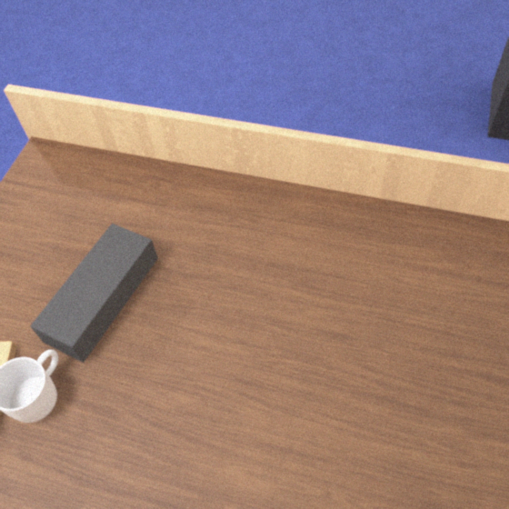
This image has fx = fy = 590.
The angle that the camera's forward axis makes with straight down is 34°.
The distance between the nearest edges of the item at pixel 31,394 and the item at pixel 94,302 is 1.3 cm.
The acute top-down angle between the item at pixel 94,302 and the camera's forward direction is 32°.
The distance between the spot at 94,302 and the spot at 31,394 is 19.2 cm.
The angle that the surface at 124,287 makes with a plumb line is 0°.
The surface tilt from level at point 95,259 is 0°.
